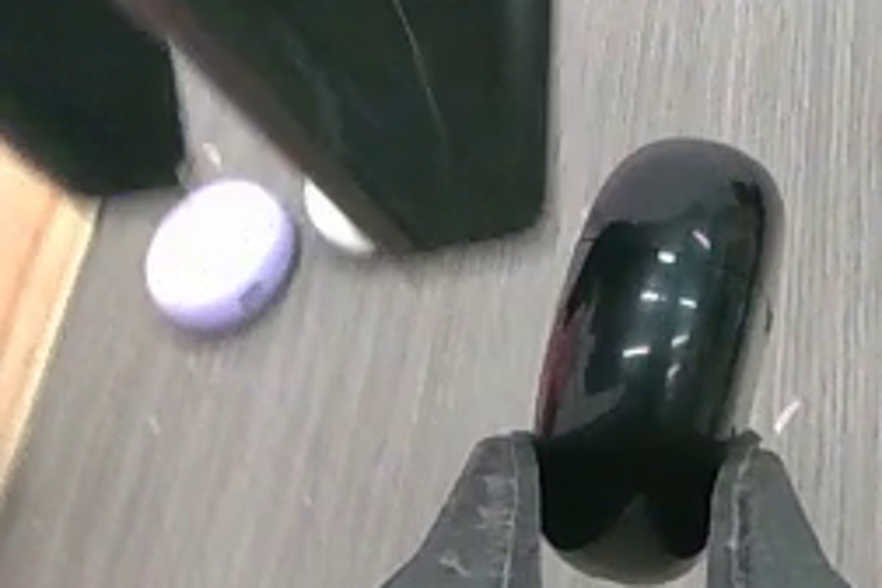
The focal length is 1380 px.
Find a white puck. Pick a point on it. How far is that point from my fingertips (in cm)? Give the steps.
Where the fingertips would meet: pixel (617, 474), depth ~ 14.9 cm
White puck: pixel (222, 257), depth ~ 41.5 cm
Ahead = object depth - fingertip depth = 41.5 - 14.9 = 26.6 cm
Right of the fingertips ~ -12.3 cm
Down from the fingertips ~ -3.5 cm
Straight-line distance = sqrt(ahead**2 + right**2 + down**2) = sqrt(26.6**2 + (-12.3)**2 + (-3.5)**2) = 29.5 cm
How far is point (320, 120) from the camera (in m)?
0.089
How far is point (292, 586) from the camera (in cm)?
36.1
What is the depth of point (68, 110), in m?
0.147
